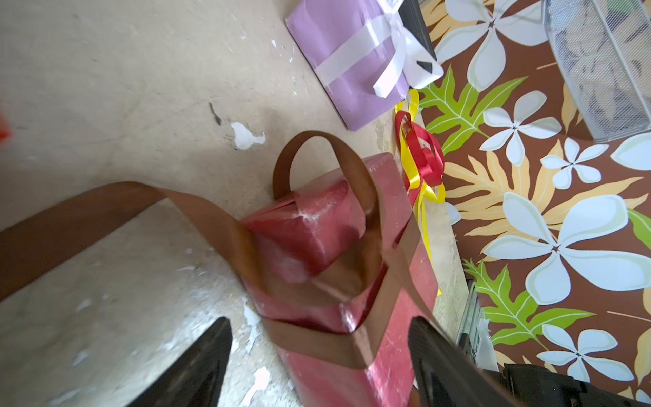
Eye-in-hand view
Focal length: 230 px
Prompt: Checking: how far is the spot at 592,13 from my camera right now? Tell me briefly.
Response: Approximately 378mm.

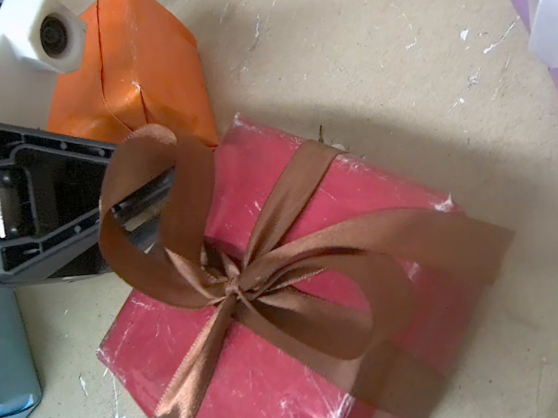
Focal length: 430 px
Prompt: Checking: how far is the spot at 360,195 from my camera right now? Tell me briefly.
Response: Approximately 168mm.

